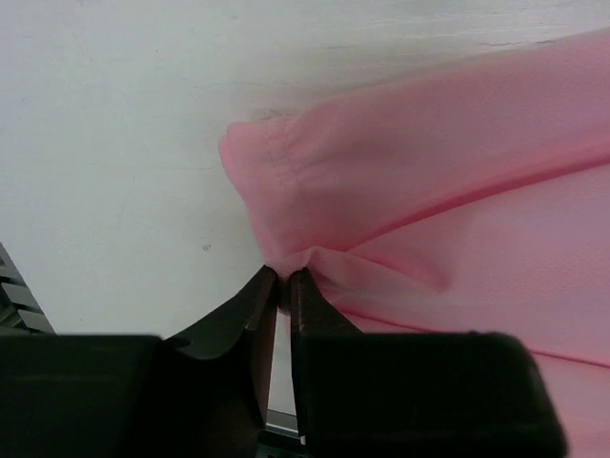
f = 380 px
**Question:** Which is at a greater distance from the camera, the point at column 156, row 301 or the point at column 511, row 24? Reply in plain English.
**Answer:** The point at column 156, row 301 is further away.

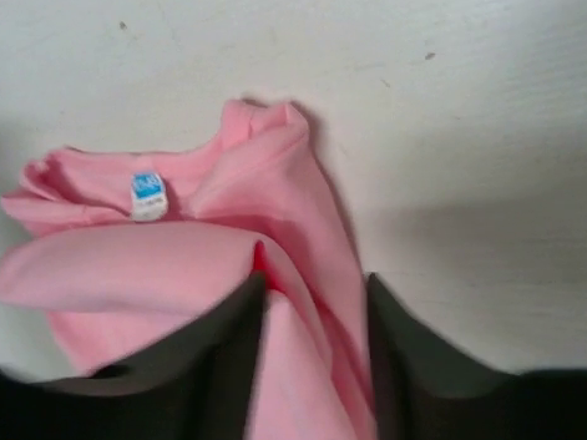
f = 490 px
**Question:** Which is at a greater distance from the camera, the point at column 223, row 21 or the point at column 426, row 348? Reply in plain English.
**Answer:** The point at column 223, row 21 is further away.

